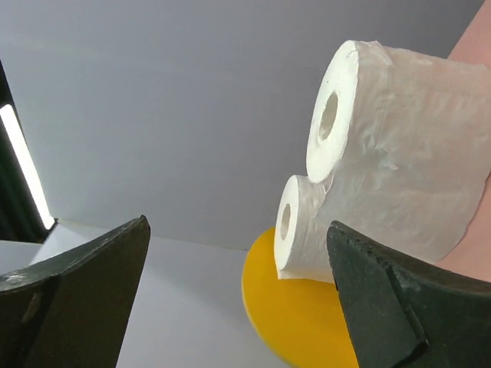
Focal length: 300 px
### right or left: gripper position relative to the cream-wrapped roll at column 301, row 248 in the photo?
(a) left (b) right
a

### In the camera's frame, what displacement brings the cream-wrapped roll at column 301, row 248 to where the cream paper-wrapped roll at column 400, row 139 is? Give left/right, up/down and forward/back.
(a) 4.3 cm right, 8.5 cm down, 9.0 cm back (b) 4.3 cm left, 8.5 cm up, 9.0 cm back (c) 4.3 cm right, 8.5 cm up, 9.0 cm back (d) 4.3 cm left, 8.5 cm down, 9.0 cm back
c

